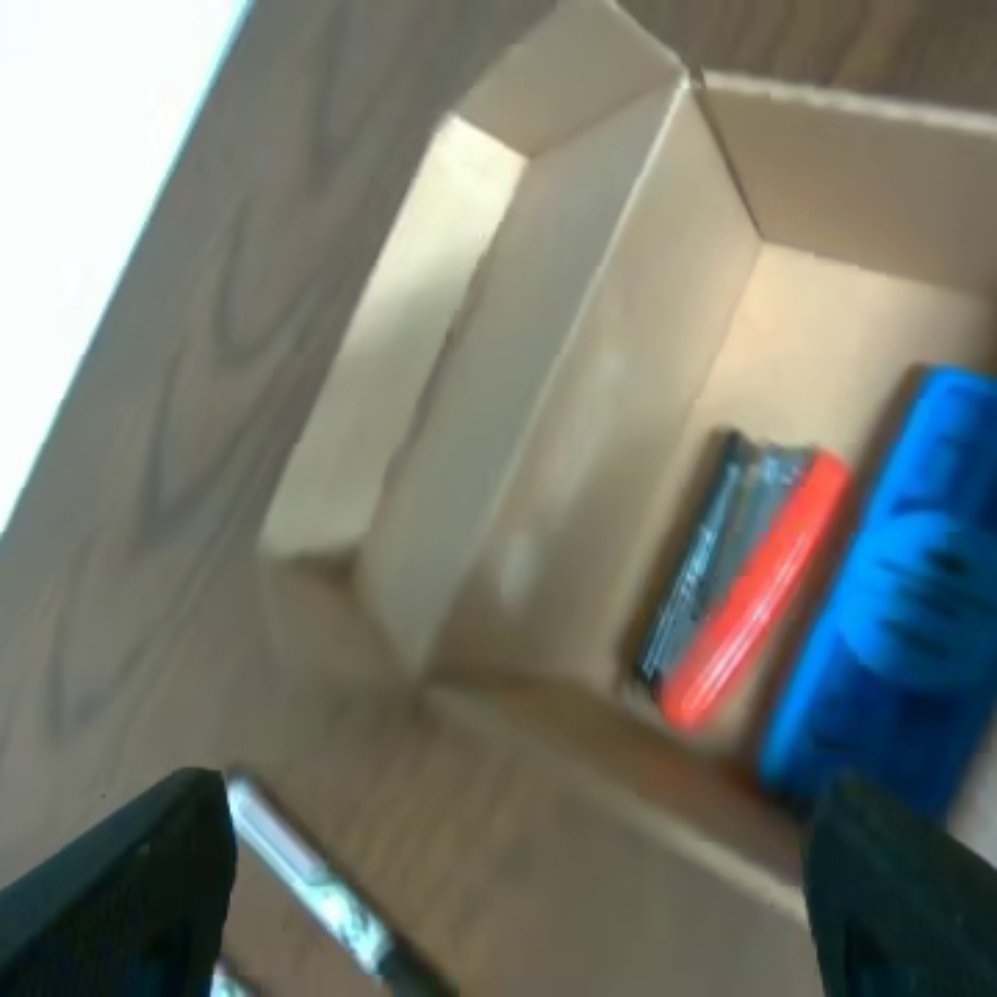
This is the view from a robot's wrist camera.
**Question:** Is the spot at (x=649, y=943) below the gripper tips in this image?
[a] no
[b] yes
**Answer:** b

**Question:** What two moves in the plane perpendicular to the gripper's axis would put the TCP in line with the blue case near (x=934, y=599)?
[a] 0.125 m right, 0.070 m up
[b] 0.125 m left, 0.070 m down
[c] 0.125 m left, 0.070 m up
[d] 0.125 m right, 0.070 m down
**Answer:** d

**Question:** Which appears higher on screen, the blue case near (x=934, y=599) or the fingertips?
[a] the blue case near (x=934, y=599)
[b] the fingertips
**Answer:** a

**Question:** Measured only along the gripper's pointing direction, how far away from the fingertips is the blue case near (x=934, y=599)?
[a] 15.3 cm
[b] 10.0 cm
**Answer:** a

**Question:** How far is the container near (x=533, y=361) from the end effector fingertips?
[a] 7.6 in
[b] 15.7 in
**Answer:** a

